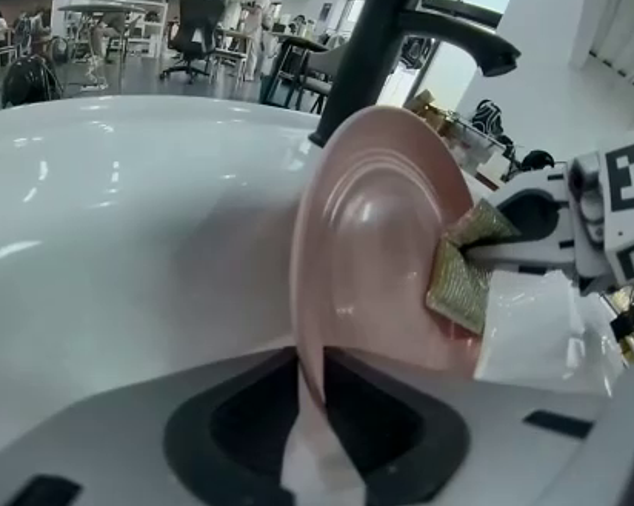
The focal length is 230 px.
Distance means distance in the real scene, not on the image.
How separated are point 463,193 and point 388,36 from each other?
0.158 m

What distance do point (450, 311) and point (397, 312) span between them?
63 mm

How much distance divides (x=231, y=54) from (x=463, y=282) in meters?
3.151

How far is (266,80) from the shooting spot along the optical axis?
79.10 inches

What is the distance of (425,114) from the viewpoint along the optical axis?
2.862m

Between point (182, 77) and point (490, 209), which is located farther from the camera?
point (182, 77)

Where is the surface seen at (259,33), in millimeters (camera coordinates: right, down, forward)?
(-850, -3264, 2521)

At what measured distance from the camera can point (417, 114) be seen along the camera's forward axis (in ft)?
9.467

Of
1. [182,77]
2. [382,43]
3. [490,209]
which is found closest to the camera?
[382,43]

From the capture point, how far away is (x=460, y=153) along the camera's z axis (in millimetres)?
2563

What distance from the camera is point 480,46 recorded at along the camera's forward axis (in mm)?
91

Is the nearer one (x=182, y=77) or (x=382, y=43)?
(x=382, y=43)

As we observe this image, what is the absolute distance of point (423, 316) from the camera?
7.05 inches

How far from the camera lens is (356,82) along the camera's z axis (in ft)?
0.472

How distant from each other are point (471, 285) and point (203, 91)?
108.36 inches

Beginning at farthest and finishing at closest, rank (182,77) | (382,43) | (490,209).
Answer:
1. (182,77)
2. (490,209)
3. (382,43)

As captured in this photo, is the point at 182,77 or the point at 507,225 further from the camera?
the point at 182,77

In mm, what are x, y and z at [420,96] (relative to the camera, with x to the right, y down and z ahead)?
(1451, -2138, 2623)

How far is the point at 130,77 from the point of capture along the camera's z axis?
1.675 metres

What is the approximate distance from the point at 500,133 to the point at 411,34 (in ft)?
10.937

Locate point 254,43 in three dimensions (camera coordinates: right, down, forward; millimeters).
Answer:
(-921, -3106, 2595)

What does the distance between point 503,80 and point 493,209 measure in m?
3.827

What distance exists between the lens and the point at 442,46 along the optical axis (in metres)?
2.708
